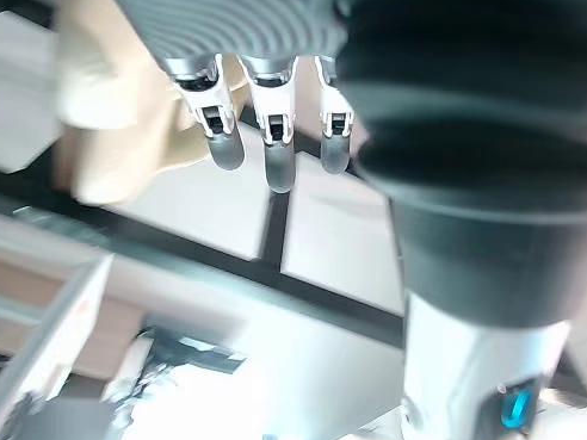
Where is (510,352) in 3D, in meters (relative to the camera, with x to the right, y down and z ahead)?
(0.040, 0.025, 0.066)

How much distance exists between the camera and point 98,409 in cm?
91.4

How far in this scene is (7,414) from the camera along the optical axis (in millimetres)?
747

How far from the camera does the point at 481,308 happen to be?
0.063m

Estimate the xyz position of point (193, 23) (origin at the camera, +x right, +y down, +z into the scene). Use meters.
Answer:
(-0.019, -0.038, 0.071)

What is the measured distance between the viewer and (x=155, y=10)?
0.069m

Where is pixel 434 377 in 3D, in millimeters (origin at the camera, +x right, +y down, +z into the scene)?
(31, 34, 77)

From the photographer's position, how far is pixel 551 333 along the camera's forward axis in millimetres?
64

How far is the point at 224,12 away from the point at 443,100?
0.138 ft

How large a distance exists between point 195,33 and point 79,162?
171mm

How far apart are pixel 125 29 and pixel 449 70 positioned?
0.173 metres

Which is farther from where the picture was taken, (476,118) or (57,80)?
(57,80)

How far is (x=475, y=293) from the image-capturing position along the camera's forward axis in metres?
0.062

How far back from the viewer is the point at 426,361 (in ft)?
0.251

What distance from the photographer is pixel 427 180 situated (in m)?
0.056

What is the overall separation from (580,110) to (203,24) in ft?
0.212

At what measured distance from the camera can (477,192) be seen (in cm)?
5.4

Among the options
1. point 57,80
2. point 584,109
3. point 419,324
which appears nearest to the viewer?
point 584,109

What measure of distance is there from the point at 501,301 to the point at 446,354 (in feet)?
0.058

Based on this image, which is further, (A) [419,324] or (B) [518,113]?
(A) [419,324]

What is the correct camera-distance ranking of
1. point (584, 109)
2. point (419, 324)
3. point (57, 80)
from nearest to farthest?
point (584, 109), point (419, 324), point (57, 80)
